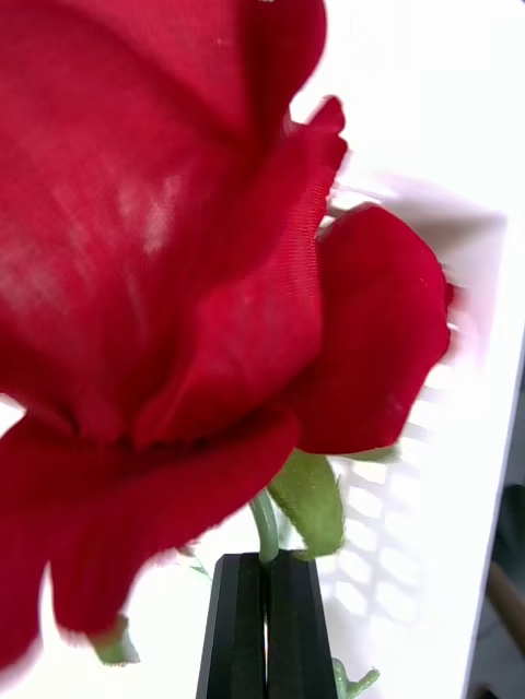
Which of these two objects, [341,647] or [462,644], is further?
[341,647]

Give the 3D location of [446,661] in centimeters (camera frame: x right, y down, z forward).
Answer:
(11.3, 18.5, 25.2)

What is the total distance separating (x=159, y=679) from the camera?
0.29 meters

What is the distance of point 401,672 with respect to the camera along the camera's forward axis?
0.884 feet

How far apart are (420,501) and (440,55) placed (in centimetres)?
30.6

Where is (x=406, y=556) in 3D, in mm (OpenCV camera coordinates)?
(98, 136, 281)

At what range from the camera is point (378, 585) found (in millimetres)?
294

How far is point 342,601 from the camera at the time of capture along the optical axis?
315 millimetres

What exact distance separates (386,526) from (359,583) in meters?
0.05

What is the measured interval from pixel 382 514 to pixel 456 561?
52 millimetres

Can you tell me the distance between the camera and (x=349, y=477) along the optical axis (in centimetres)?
30.9

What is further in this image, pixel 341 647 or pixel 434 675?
pixel 341 647

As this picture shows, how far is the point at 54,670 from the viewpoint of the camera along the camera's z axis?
0.861ft

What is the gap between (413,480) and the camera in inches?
10.97

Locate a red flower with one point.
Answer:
(198, 250)

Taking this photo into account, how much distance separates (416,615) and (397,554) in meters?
0.04

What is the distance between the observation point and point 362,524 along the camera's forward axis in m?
0.30
